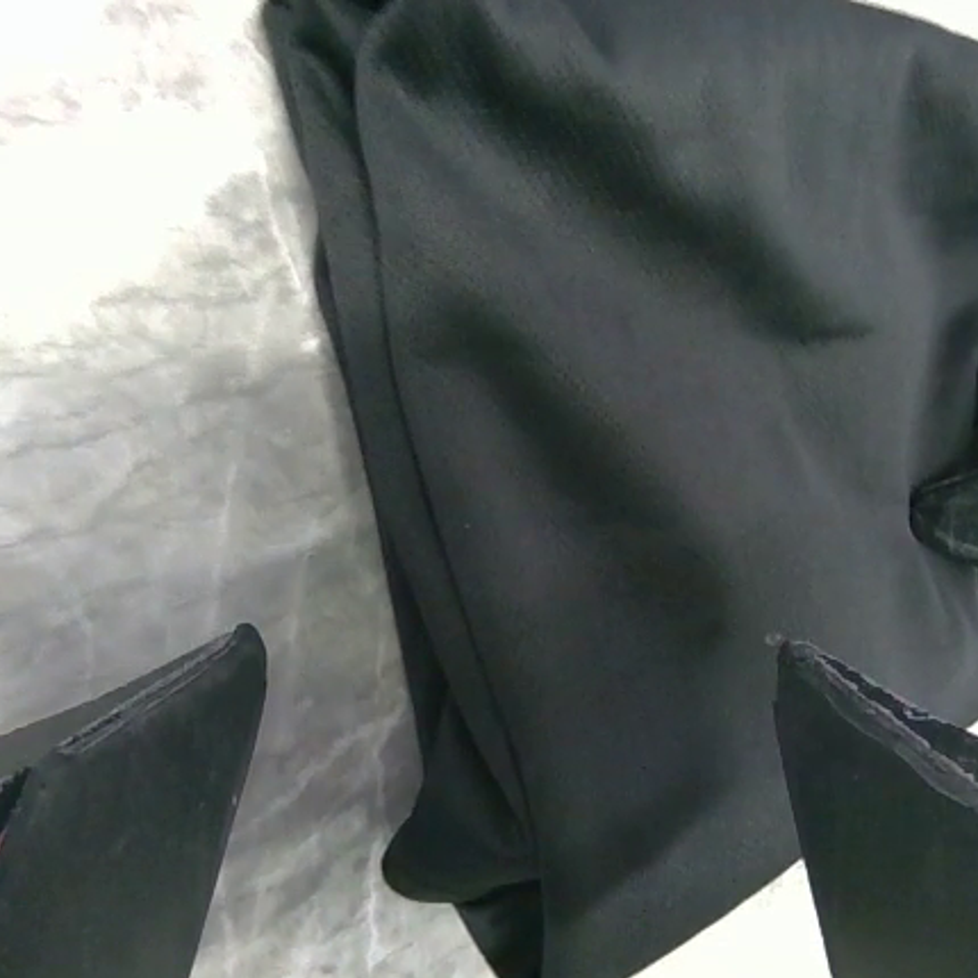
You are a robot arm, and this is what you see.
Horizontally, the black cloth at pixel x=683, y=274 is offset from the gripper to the right.
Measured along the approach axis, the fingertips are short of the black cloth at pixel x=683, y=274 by 7.2 cm.
